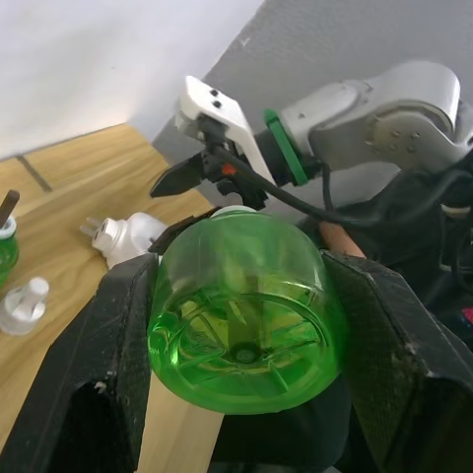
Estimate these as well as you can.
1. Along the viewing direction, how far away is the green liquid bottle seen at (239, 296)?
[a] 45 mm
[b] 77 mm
b
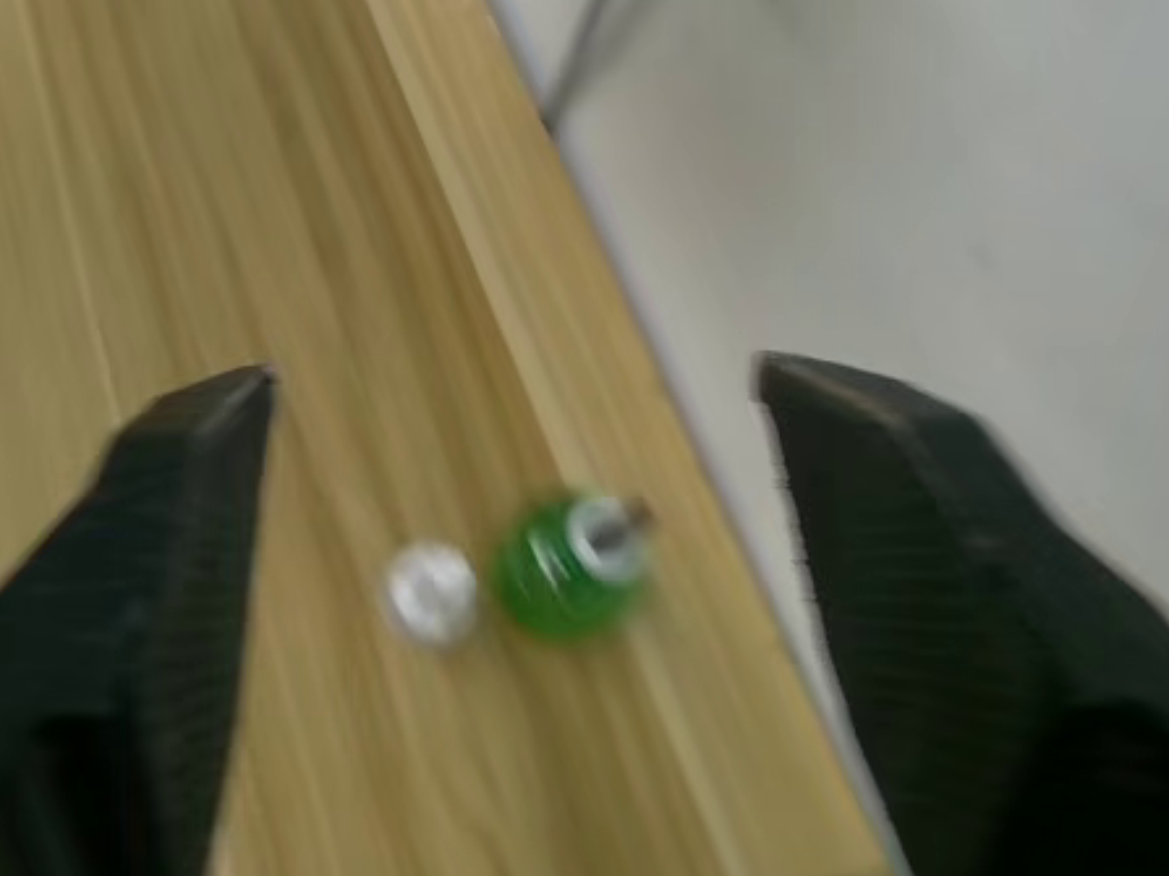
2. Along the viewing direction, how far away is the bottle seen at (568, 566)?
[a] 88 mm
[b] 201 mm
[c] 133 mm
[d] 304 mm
d
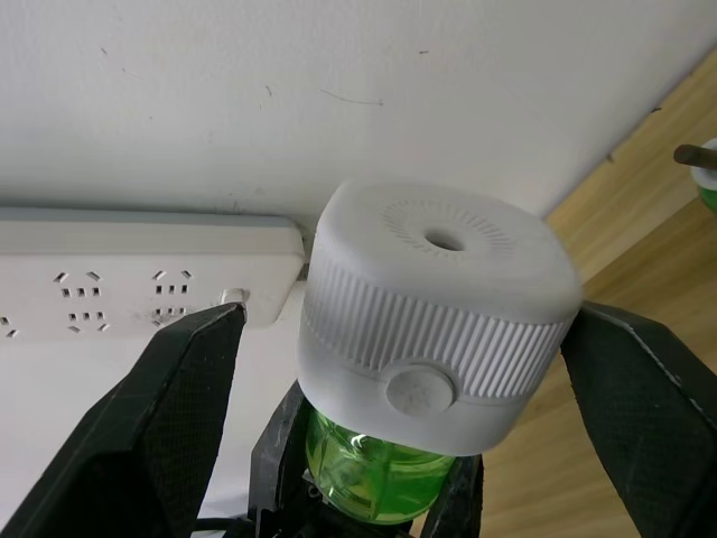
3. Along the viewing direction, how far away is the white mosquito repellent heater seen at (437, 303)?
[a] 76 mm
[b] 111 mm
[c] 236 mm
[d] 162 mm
a
